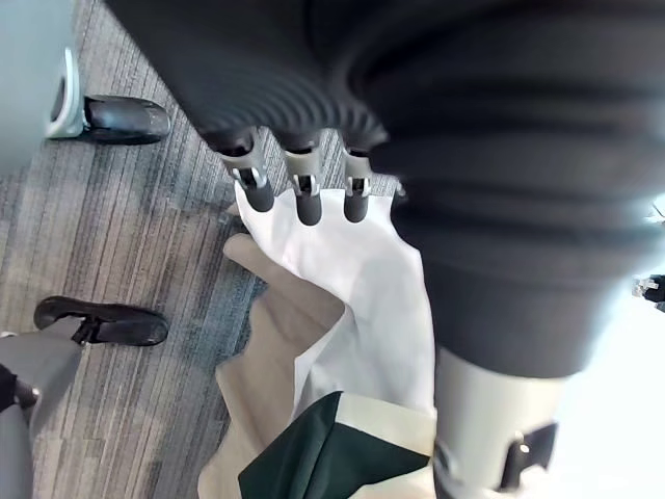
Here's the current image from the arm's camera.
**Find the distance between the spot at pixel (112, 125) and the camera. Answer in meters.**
0.441 m.

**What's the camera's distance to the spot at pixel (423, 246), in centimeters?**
6.2 cm.

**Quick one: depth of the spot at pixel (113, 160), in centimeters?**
48.2 cm.

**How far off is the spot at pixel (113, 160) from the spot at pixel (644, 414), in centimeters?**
62.3 cm.

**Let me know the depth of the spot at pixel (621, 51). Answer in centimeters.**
4.0 cm.

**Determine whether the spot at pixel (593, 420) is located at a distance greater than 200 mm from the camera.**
Nope.

